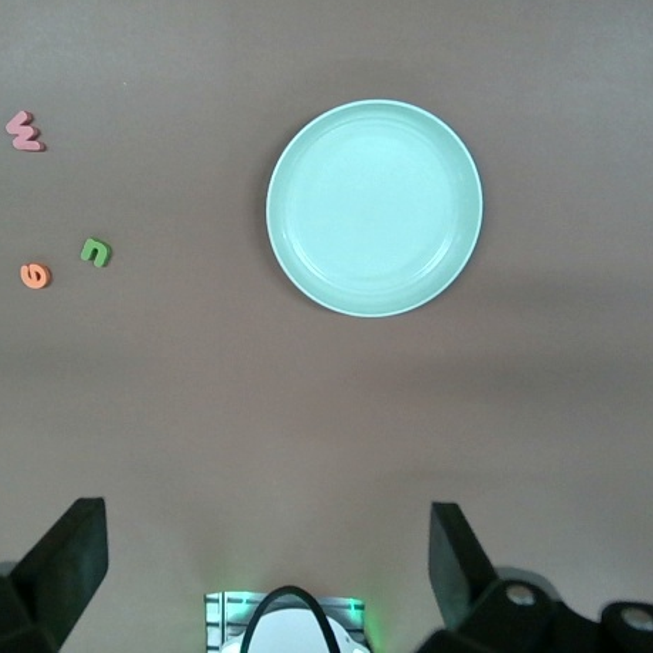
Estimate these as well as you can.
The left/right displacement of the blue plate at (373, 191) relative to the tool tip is 0.07 m to the right.
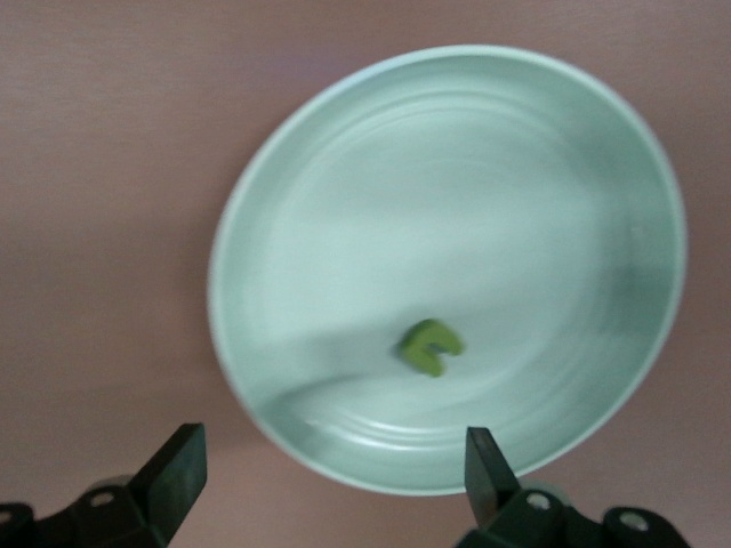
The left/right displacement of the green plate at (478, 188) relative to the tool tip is 0.06 m to the right.
